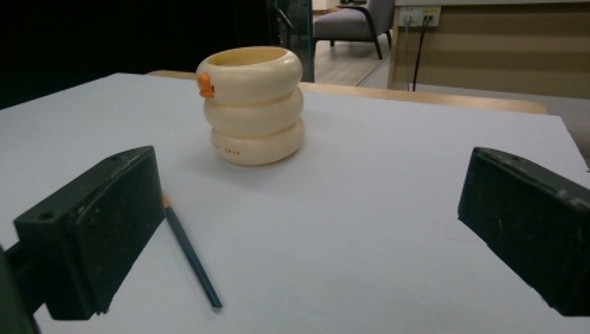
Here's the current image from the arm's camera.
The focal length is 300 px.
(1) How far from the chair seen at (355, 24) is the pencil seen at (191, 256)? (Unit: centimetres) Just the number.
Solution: 319.9
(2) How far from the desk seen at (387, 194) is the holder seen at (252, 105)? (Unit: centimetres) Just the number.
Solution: 14.0
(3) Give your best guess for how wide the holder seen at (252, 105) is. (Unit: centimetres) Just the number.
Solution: 9.3
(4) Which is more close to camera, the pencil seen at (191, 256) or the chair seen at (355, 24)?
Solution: pencil
